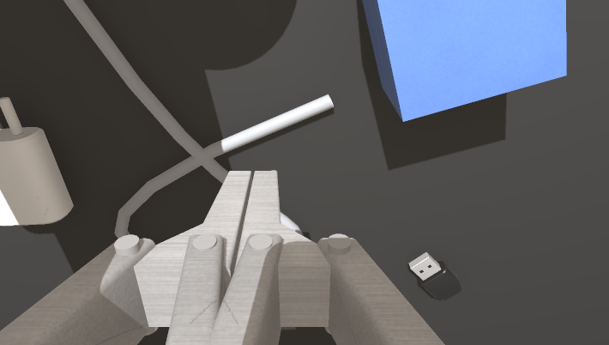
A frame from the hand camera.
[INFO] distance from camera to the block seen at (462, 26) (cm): 12.2
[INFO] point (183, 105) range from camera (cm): 17.7
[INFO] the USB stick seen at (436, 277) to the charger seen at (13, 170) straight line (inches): 8.4
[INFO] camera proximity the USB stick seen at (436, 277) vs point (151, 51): point (151, 51)
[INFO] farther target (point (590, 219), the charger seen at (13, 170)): point (590, 219)
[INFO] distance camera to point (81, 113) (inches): 7.0
